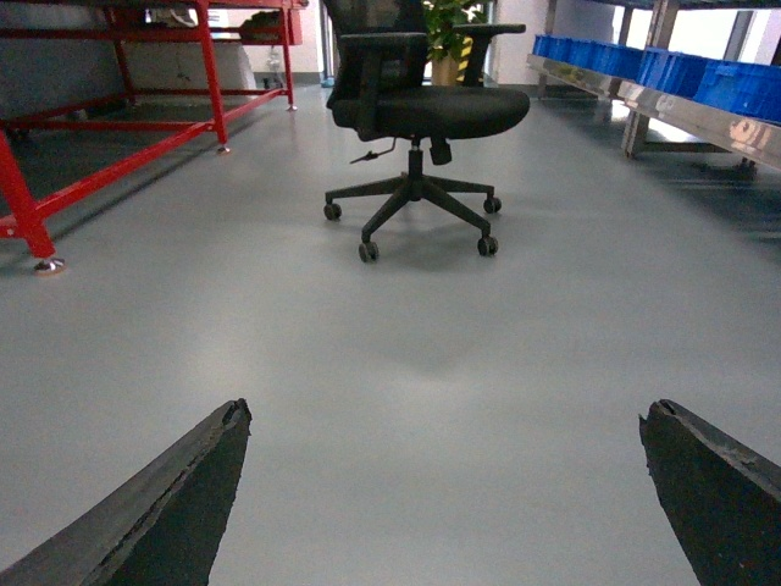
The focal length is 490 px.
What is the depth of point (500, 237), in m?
1.659
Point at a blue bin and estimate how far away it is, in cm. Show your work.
Location: (738, 88)
Endpoints: (736, 112), (741, 64)
Size in pixels = √((741 - 736)² + (112 - 64)²) = 48 px
Actual size ≈ 14.8 cm
Depth = focal length · actual size / size in pixels = 490 · 14.8 / 48 = 151.1 cm
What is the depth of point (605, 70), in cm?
257.1
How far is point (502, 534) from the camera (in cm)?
71.7
